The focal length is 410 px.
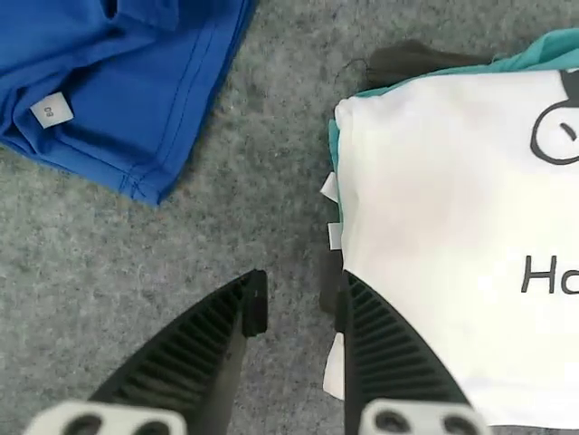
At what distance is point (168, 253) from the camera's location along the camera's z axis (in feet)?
0.75

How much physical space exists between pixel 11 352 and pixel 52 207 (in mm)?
83

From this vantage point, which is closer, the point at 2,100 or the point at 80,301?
the point at 2,100

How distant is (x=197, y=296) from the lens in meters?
0.23

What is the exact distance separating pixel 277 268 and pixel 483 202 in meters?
0.12

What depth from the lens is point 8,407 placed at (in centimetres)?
22.4

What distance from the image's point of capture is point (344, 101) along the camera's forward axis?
0.19 meters

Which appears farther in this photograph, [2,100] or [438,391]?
[2,100]

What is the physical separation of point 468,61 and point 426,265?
117mm

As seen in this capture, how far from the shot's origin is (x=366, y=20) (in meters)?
0.23

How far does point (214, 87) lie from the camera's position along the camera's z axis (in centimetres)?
21.7

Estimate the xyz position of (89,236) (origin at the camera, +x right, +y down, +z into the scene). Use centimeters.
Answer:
(-11.3, 1.0, 22.0)

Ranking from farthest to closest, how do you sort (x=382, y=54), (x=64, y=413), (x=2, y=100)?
(x=382, y=54) > (x=2, y=100) > (x=64, y=413)

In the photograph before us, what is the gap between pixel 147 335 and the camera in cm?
23.1

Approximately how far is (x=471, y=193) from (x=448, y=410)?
0.440ft

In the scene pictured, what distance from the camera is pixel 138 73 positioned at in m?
0.21

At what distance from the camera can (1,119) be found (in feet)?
0.61

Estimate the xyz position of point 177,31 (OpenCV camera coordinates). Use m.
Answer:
(-0.062, -0.096, 0.210)

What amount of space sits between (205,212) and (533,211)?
16.7cm

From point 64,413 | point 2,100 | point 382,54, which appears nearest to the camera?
point 64,413

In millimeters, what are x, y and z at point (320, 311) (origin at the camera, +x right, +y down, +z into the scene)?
(13, 56, 246)

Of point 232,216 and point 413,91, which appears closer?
point 413,91

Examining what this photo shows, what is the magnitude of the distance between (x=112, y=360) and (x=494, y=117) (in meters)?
0.23
